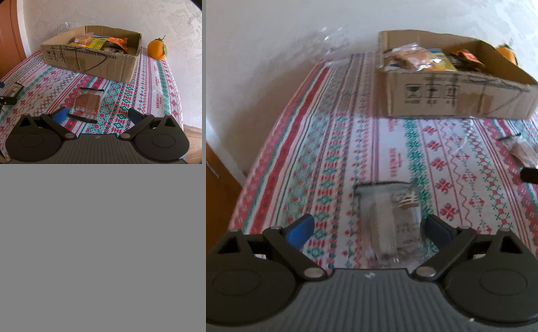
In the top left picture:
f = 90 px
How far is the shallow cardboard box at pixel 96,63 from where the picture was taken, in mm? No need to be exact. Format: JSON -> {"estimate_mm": 179}
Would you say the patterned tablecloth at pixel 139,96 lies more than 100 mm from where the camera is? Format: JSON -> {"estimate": true}
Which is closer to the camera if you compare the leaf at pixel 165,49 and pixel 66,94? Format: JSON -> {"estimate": "pixel 66,94"}
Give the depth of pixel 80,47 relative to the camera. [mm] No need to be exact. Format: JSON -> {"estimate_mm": 168}
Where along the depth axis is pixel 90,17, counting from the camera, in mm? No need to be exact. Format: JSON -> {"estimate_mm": 379}
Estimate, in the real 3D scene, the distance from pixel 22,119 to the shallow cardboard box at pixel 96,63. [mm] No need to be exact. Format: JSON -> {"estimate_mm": 154}
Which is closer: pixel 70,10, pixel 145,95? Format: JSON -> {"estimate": "pixel 145,95"}
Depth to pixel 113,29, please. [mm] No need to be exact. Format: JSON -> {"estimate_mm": 330}
